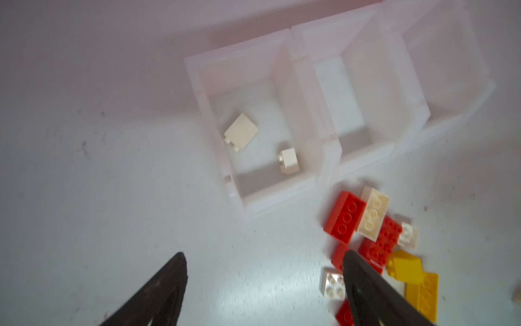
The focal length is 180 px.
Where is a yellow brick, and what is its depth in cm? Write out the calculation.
Location: (404, 264)
Endpoints: (401, 281), (412, 255)
Size in the image = √((412 − 401)² + (281 − 255)²) = 28 px
Actual size ≈ 3.9 cm
Depth = focal length × actual size ÷ size in the image = 180 × 3.9 ÷ 28 = 25.1 cm
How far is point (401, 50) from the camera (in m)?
0.22
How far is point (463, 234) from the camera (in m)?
0.31
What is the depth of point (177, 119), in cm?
25.9
